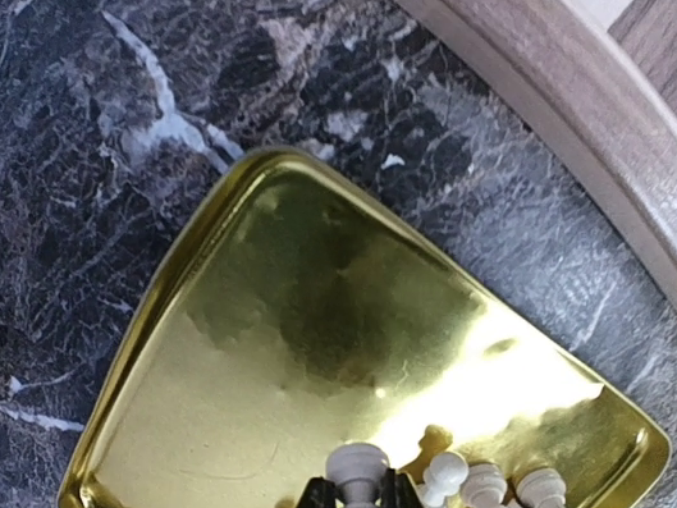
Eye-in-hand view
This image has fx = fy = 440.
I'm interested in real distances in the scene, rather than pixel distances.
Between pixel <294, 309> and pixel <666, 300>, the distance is 12.0 centimetres.
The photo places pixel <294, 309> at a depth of 12.1 centimetres.
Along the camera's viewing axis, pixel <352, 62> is 11.0 centimetres out.
